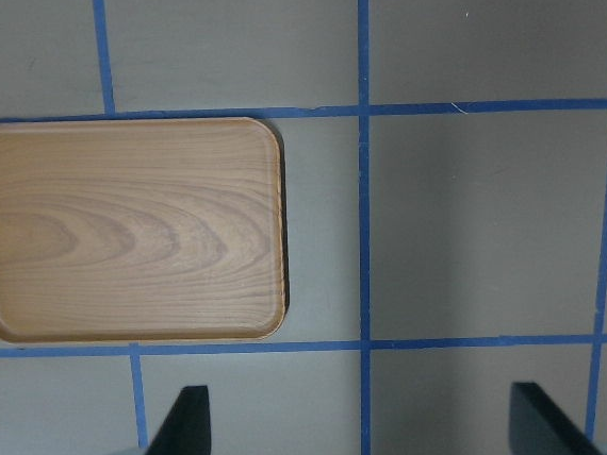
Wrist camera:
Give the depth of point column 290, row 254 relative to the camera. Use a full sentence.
Measured from the camera, point column 290, row 254 is 50 cm away.
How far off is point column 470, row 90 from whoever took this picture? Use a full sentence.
Point column 470, row 90 sits 46 cm from the camera.
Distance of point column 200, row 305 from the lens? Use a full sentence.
The distance between the camera and point column 200, row 305 comes out to 51 cm.
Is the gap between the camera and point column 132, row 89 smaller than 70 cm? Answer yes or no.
Yes
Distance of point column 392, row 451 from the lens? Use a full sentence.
Point column 392, row 451 sits 54 cm from the camera.
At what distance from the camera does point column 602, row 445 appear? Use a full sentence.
The range from the camera to point column 602, row 445 is 53 cm.
